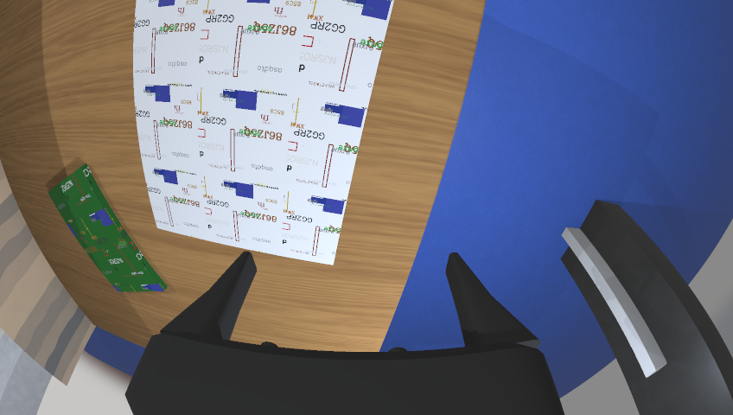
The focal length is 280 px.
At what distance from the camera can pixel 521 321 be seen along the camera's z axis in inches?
61.45

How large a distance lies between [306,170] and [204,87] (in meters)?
0.109

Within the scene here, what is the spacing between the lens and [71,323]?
372mm

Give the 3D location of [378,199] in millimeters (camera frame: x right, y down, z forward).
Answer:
(10, -7, 241)

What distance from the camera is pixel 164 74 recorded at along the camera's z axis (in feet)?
0.555

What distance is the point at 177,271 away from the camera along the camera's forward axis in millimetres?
299

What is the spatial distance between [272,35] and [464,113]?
0.789m

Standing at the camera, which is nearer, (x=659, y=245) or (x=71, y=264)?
(x=71, y=264)

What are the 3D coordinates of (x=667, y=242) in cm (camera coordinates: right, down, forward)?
(232.0, 27.0, 124.4)

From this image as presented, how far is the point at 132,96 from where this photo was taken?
0.575 feet

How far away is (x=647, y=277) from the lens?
0.663 metres

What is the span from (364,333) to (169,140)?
0.335 m

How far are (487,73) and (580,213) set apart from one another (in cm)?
83.8

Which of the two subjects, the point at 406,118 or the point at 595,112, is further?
the point at 595,112

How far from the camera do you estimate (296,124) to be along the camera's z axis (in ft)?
0.661

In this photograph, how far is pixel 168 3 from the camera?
0.446ft

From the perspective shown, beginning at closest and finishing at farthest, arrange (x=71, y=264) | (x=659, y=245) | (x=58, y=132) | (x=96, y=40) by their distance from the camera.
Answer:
1. (x=96, y=40)
2. (x=58, y=132)
3. (x=71, y=264)
4. (x=659, y=245)
